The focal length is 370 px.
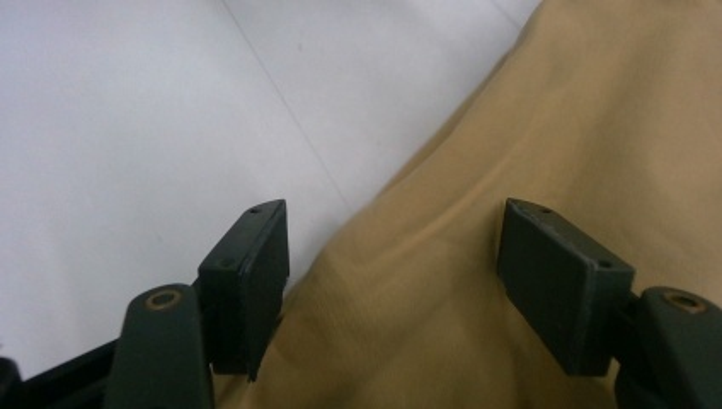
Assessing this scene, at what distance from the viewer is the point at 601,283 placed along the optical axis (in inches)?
2.51

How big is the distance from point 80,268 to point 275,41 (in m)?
0.104

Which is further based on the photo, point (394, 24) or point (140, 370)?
point (394, 24)

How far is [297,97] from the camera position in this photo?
13.5cm

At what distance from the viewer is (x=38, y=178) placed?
125 millimetres

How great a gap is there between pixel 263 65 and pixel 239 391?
0.365 feet

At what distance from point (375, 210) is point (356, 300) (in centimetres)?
2.3

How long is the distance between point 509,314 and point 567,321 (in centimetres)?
2.3

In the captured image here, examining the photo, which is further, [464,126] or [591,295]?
[464,126]

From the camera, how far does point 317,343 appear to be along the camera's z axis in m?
0.085

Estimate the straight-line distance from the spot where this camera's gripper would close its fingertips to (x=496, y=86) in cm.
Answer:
5.4

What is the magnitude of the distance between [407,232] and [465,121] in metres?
0.037

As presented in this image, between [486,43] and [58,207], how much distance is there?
16.3cm

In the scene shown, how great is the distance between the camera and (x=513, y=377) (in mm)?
83

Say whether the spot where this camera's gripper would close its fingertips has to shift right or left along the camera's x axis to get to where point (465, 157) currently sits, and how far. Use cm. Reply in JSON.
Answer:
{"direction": "right", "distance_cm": 2.0}

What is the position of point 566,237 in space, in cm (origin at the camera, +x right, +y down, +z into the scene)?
(4.1, 0.7, 7.3)

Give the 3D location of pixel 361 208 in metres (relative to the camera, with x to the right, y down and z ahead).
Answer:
(0.000, 0.002, 0.121)

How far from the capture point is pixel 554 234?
7.5 cm

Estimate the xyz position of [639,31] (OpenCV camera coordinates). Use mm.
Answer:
(96, -60, 127)

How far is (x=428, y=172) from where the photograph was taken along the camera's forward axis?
0.327 feet

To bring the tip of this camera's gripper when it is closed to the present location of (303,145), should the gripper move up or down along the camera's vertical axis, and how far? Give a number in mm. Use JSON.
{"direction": "up", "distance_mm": 27}

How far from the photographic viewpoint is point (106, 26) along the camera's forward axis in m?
0.148

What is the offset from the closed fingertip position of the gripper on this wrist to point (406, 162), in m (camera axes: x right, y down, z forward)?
(0.007, -0.021, 0.014)

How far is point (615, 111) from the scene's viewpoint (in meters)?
0.110

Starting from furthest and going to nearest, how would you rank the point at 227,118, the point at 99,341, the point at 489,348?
the point at 227,118, the point at 99,341, the point at 489,348

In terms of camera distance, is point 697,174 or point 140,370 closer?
point 140,370

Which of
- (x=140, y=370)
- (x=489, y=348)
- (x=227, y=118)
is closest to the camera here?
(x=140, y=370)
